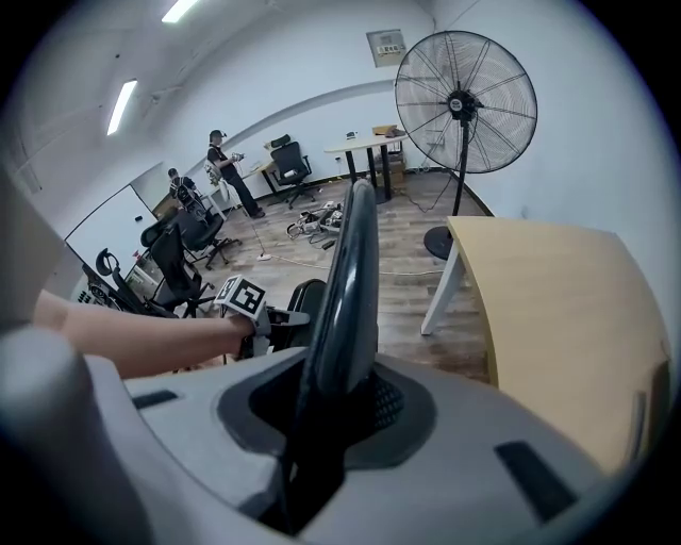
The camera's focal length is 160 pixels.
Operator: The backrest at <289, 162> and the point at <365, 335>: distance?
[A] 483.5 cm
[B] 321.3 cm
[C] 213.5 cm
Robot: B
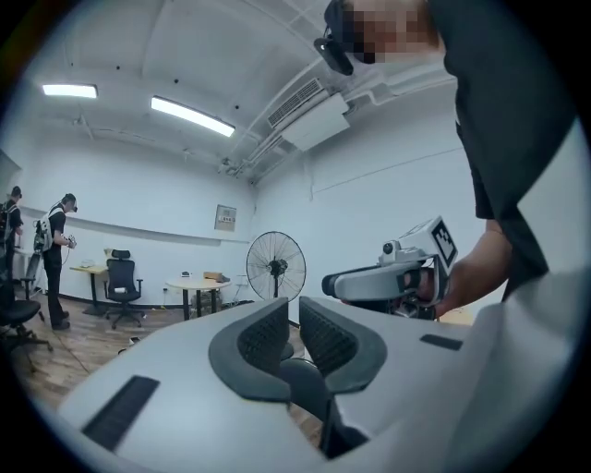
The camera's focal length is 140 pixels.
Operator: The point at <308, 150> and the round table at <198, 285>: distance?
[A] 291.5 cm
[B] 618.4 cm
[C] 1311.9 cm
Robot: A
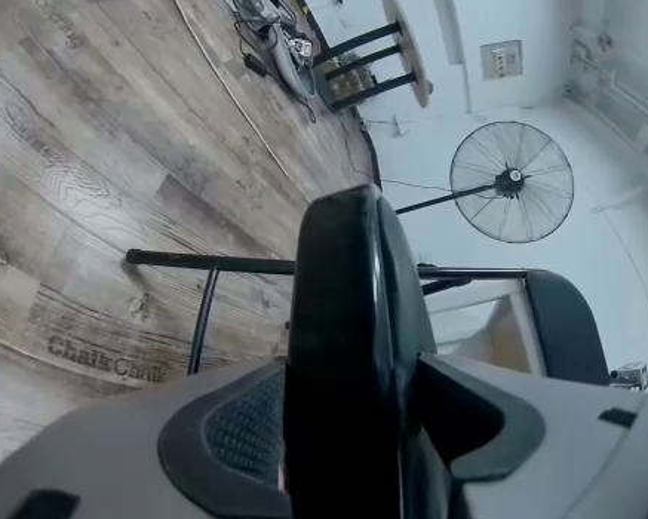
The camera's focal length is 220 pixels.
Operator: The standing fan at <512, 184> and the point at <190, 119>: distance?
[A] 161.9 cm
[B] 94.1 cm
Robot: A
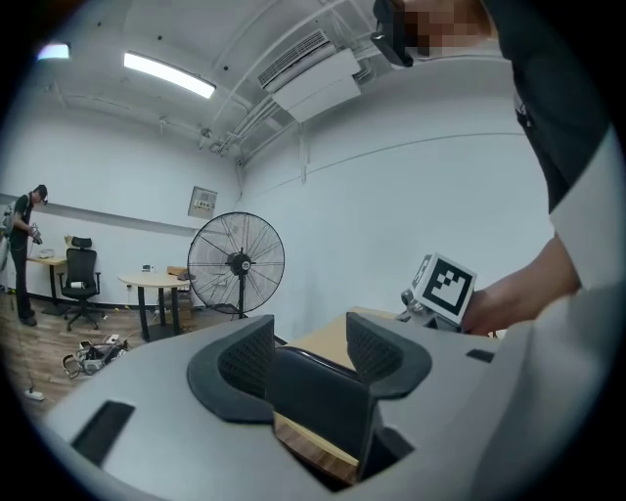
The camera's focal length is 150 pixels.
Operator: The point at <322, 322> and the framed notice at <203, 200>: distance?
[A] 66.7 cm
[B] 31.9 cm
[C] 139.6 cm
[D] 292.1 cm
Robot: D
